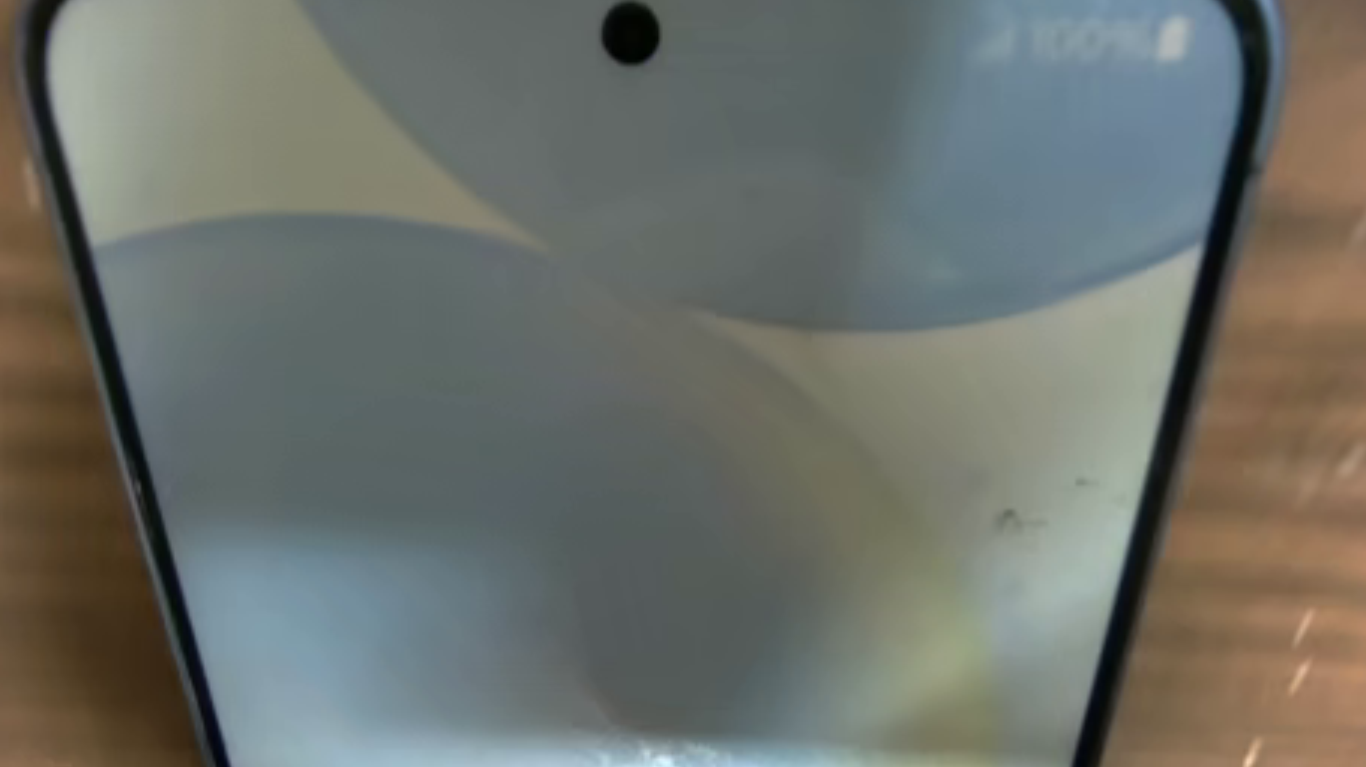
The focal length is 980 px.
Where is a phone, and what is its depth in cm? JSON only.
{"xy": [651, 301], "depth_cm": 6.3}
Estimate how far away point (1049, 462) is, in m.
0.067
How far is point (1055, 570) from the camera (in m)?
0.071
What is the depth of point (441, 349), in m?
0.064
